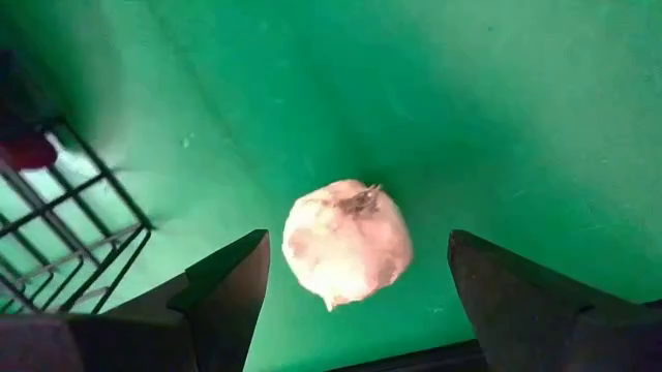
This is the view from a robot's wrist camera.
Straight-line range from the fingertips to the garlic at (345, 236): 1.2 cm.
